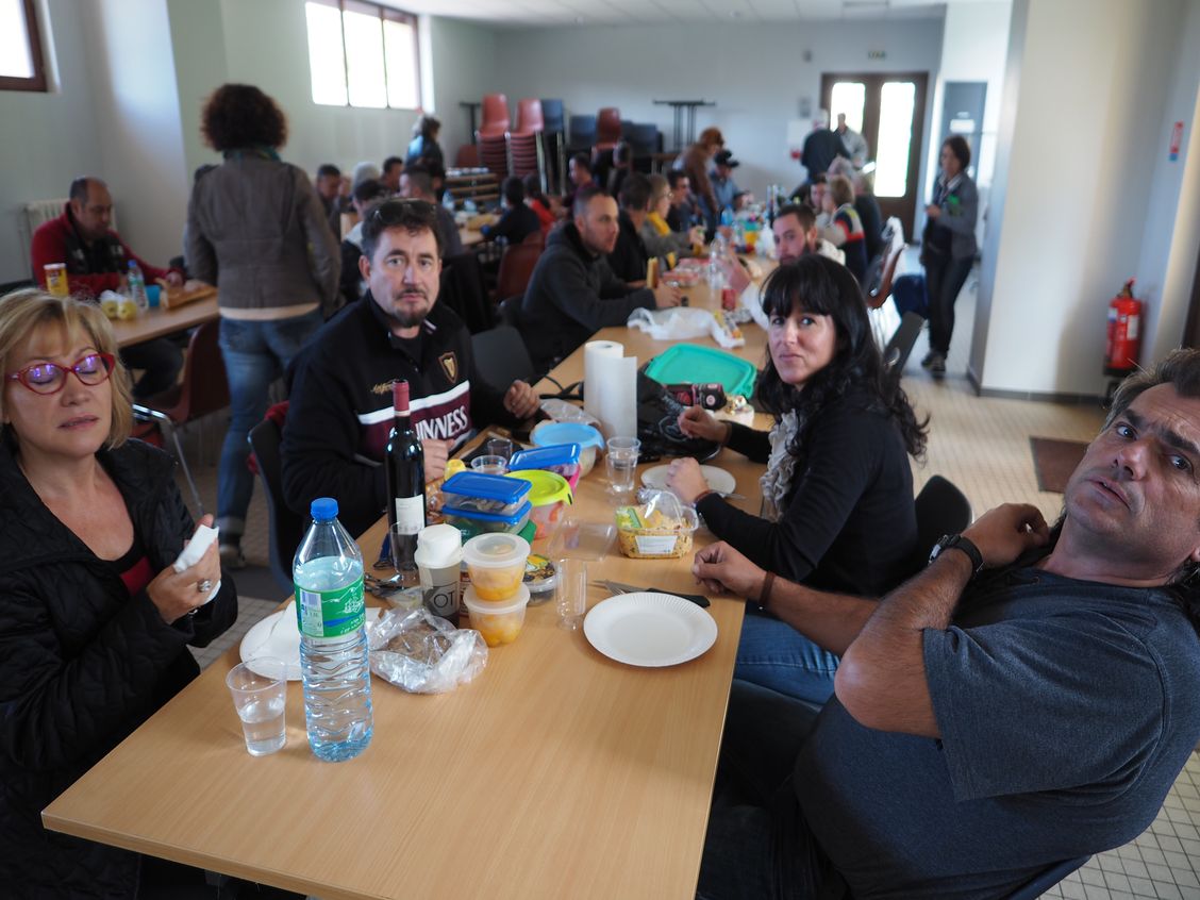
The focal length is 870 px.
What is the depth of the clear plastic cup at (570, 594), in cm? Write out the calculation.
Edge pixels: (570, 558), (570, 629)
Physical size ≈ 12.3 cm
Size in pixels = 629 - 558 = 71 px
Depth = focal length · physical size / size in pixels = 870 · 12.3 / 71 = 150.7 cm
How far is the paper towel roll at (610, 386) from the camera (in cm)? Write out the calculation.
Edge pixels: (607, 341), (607, 444)
Physical size ≈ 27.0 cm
Size in pixels = 444 - 341 = 103 px
Depth = focal length · physical size / size in pixels = 870 · 27.0 / 103 = 228.1 cm
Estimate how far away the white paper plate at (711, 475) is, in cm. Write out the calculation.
Edge pixels: (642, 473), (736, 483)
Physical size ≈ 23.0 cm
Size in pixels = √((736 - 642)² + (483 - 473)²) = 95 px
Depth = focal length · physical size / size in pixels = 870 · 23.0 / 95 = 210.6 cm
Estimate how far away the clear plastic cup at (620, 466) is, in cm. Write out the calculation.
Edge pixels: (622, 437), (622, 496)
Physical size ≈ 13.9 cm
Size in pixels = 496 - 437 = 59 px
Depth = focal length · physical size / size in pixels = 870 · 13.9 / 59 = 205.0 cm
